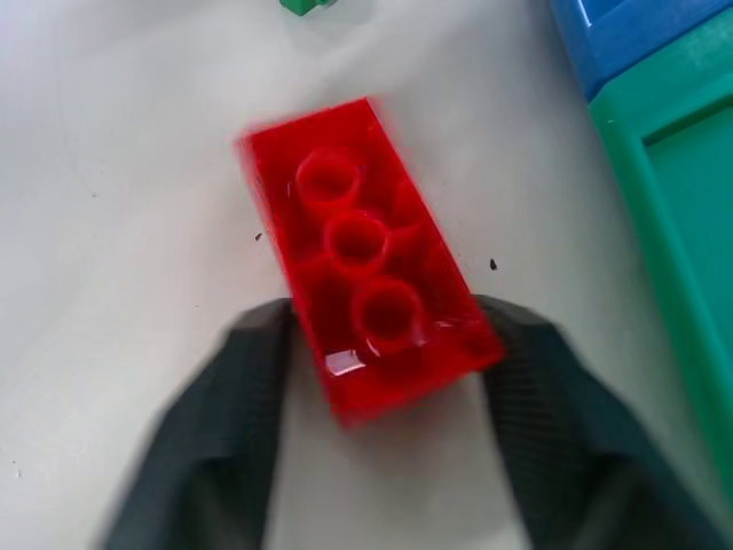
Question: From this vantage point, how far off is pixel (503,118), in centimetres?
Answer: 13.1

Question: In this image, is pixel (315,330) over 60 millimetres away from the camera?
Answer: yes

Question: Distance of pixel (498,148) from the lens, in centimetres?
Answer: 12.6

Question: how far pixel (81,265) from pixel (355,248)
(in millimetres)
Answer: 76

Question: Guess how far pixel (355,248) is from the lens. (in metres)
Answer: 0.094

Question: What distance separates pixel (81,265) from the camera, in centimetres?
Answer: 11.7

